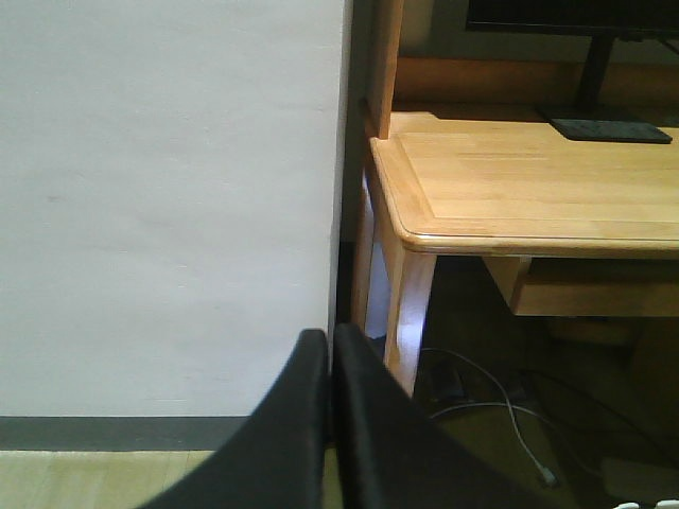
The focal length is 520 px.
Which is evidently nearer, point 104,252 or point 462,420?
point 104,252

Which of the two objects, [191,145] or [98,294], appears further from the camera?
[98,294]

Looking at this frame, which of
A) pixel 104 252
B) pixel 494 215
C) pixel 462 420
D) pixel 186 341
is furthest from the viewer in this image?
pixel 462 420

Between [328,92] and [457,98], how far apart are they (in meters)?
0.34

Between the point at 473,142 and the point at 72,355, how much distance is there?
82.0 centimetres

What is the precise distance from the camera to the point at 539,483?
1.06 m

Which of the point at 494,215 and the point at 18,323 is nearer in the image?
the point at 494,215

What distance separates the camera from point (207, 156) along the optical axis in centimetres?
81.6

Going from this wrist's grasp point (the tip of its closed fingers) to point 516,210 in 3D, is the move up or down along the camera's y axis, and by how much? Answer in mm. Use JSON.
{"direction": "up", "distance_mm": 58}

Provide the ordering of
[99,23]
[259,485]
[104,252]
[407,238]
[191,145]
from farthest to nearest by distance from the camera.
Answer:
1. [104,252]
2. [191,145]
3. [99,23]
4. [407,238]
5. [259,485]

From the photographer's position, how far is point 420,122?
0.89 m

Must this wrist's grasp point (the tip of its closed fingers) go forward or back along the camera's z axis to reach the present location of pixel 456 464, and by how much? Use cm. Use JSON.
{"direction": "back", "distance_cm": 5.8}

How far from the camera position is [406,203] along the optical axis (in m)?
0.63

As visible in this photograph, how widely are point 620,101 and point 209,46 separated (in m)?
0.77

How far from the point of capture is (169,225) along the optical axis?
34.35 inches

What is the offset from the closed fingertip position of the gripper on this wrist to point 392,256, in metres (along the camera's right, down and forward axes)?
(0.073, -0.004, 0.485)

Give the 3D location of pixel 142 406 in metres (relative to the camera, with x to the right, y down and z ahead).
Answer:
(-0.376, 0.351, 1.075)

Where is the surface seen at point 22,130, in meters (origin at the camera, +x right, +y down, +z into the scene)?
(-0.452, -0.152, 0.784)

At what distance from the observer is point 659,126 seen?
91.3cm

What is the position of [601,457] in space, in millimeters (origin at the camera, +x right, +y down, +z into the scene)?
(569, 468, 1109)

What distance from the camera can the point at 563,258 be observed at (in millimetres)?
616

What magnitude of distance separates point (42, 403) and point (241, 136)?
703 millimetres

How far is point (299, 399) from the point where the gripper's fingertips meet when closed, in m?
0.03

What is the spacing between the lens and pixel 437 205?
63.0cm

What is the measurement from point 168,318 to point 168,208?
0.750 feet

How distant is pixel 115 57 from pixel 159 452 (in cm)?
80.4

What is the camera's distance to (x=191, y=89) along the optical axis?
0.76 m
